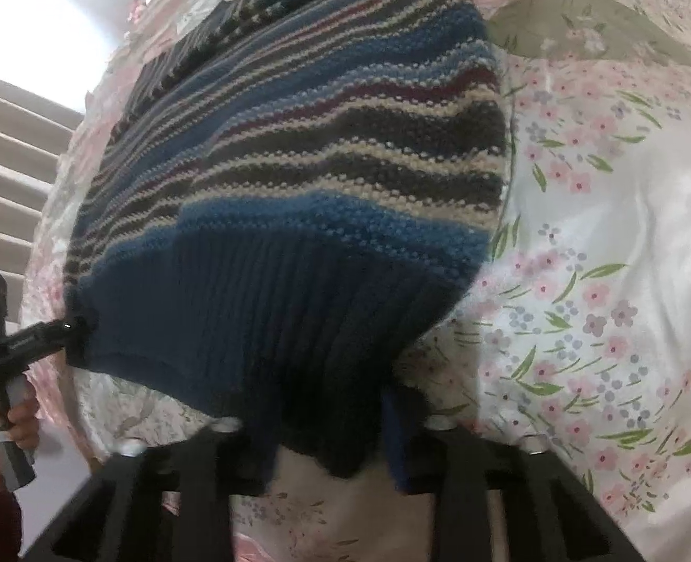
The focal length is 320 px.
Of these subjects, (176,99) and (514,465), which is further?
(176,99)

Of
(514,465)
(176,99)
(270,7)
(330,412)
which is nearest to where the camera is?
(514,465)

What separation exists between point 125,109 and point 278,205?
0.510m

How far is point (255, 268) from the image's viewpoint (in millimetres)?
130

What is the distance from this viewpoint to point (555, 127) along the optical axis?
92 millimetres

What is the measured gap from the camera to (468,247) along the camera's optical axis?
3.71 inches

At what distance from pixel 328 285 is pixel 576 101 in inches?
4.92

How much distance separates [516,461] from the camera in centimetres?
6.7

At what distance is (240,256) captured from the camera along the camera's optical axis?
13.7 cm

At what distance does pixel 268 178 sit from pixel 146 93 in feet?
1.340

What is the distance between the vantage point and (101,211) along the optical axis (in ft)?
0.951

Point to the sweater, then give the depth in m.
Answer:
(305, 149), 0.137 m

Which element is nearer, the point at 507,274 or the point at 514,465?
the point at 514,465

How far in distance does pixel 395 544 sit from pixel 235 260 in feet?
0.481

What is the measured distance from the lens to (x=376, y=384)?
0.112 m

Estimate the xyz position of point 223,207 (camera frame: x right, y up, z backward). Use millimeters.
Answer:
(-61, 37, -149)

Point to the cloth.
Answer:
[620, 238]

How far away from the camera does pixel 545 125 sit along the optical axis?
0.095m

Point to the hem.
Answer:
[279, 301]

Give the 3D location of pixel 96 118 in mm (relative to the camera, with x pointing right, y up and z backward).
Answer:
(-610, 405, -537)
